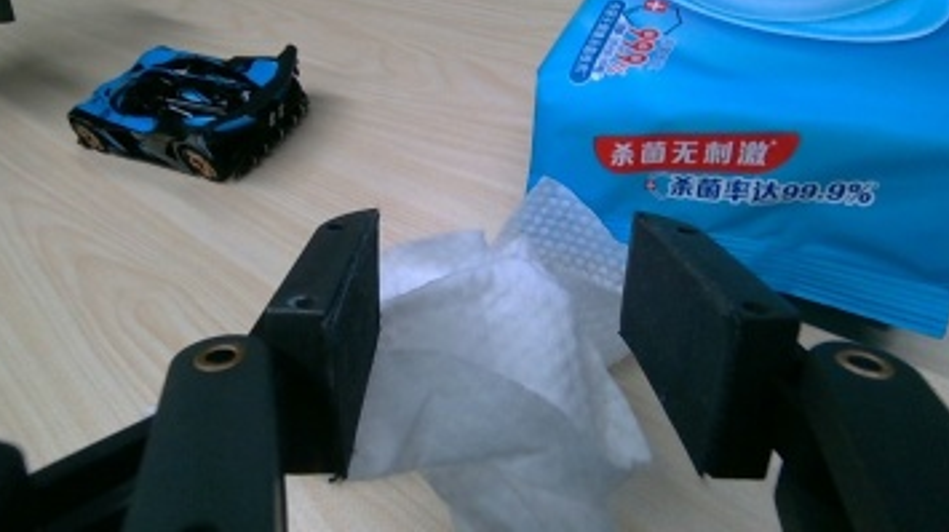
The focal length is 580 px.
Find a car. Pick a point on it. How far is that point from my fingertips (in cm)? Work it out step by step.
Where the fingertips would meet: pixel (491, 245), depth ≈ 11.2 cm
Car: pixel (196, 110), depth ≈ 27.1 cm
Ahead = object depth − fingertip depth = 27.1 − 11.2 = 15.9 cm
Right of the fingertips ≈ -12.5 cm
Down from the fingertips ≈ -5.3 cm
Total distance = √(ahead² + right² + down²) = √(15.9² + (-12.5)² + (-5.3)²) = 20.9 cm
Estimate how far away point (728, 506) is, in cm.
13.9
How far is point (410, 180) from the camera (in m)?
0.24
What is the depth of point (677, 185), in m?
0.16
